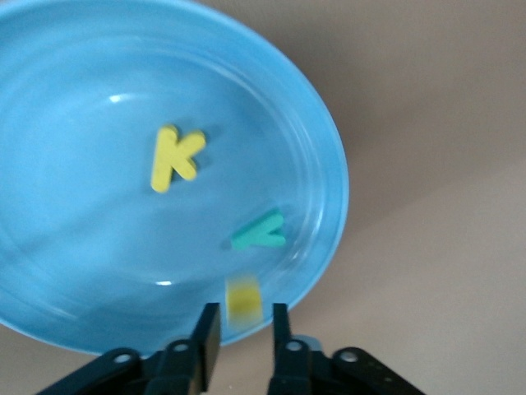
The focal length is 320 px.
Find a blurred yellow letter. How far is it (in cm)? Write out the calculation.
Pixel: (244, 297)
Opposite edges: (242, 278), (246, 328)
Span in pixels = sqrt((246 - 242)**2 + (328 - 278)**2) = 50 px
Real span ~ 3.2 cm
Depth = focal length * real span / span in pixels = 320 * 3.2 / 50 = 20.5 cm
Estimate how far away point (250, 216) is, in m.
0.184
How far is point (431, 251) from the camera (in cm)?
23.6
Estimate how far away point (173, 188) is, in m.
0.168
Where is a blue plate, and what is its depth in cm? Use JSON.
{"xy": [73, 272], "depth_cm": 17.9}
